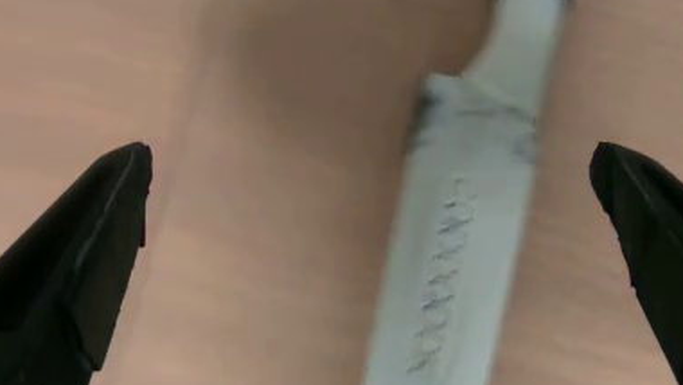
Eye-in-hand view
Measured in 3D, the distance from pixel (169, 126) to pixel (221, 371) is 0.096m.
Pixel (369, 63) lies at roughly 0.234m from the camera.
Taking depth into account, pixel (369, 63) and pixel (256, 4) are 0.053m apart.
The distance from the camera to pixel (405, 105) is 0.231m.
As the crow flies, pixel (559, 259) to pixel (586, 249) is 0.011m.
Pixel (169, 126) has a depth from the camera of 0.231m.
